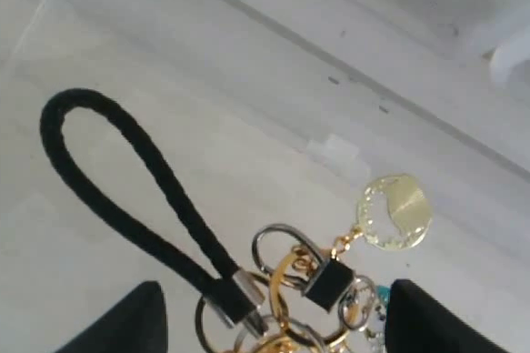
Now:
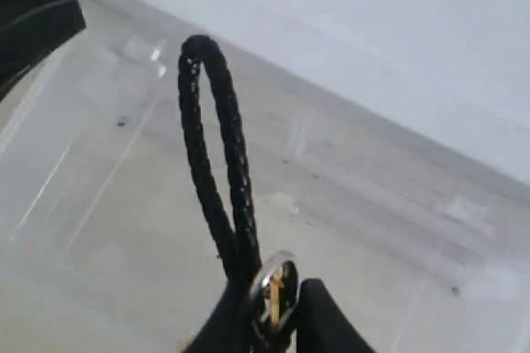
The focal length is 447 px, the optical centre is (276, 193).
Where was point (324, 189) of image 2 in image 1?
[406, 125]
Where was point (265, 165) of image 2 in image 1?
[308, 74]
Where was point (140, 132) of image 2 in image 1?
out of view
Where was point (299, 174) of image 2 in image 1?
[367, 95]
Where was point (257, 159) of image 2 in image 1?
[296, 63]
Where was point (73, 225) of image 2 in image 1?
out of view
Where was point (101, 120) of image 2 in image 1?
out of view
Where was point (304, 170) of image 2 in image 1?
[375, 89]
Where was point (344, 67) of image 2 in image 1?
out of view
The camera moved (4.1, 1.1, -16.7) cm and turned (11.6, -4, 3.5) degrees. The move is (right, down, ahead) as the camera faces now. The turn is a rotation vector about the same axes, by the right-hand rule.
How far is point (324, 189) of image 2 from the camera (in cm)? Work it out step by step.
Match in image 1: (406, 125)
Lens distortion: small
Without the rotation = (406, 125) rotated by (-11.6, 4, -3.5) degrees = (437, 207)
Disparity in x = 437 - 324 = 113 px
Pixels from centre = 437 - 276 = 161 px
Depth = (focal length * move right - pixels from centre * move ahead) / disparity = (447 * 4.1 - 161 * (-16.7)) / 113 = (1832.7 - (-2688.7)) / 113 = 4521.4 / 113 = 40.0 cm
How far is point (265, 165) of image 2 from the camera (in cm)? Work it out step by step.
Match in image 1: (308, 74)
Lens distortion: small
Without the rotation = (308, 74) rotated by (-11.6, 4, -3.5) degrees = (334, 164)
Disparity in x = 334 - 265 = 69 px
Pixels from centre = 334 - 276 = 58 px
Depth = (focal length * move right - pixels from centre * move ahead) / disparity = (447 * 4.1 - 58 * (-16.7)) / 69 = (1832.7 - (-968.6)) / 69 = 2801.3 / 69 = 40.6 cm
